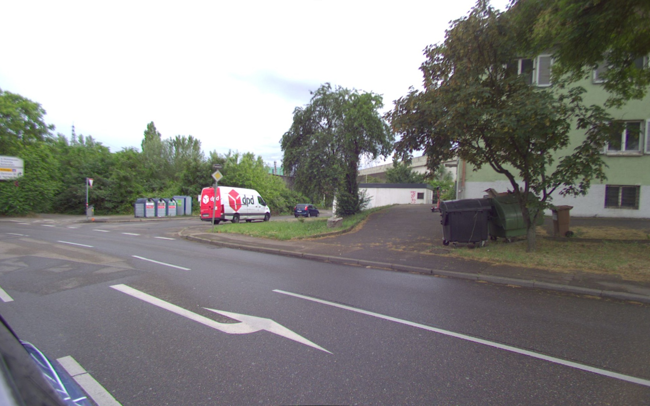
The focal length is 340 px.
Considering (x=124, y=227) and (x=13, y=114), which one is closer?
(x=124, y=227)

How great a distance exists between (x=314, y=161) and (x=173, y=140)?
103 feet

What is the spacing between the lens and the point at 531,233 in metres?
10.2

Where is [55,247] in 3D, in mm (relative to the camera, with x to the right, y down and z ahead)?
(-9178, 1546, 11693)

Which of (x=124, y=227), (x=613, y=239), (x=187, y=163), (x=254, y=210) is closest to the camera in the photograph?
(x=613, y=239)

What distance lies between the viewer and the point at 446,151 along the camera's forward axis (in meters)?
9.74

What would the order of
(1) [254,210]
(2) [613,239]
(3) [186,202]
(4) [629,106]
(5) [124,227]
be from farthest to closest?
(3) [186,202], (1) [254,210], (5) [124,227], (4) [629,106], (2) [613,239]

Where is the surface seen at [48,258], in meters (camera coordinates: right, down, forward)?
(-7.58, 1.54, 9.44)

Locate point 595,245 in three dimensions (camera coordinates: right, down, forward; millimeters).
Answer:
(7452, 1146, 9146)

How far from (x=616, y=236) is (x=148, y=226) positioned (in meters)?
24.2

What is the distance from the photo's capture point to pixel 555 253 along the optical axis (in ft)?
28.6

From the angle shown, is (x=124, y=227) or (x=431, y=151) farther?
(x=124, y=227)

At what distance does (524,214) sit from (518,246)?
92cm

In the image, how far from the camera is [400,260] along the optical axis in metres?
8.86

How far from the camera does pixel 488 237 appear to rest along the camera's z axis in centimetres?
990

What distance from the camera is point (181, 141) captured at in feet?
139

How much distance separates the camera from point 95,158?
4377 centimetres

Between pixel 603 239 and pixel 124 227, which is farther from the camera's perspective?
pixel 124 227

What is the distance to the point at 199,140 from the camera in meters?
43.0

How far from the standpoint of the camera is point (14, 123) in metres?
31.8

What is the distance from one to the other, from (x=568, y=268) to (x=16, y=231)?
24140mm

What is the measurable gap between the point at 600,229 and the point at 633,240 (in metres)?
2.17

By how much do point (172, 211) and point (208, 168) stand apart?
7.98m
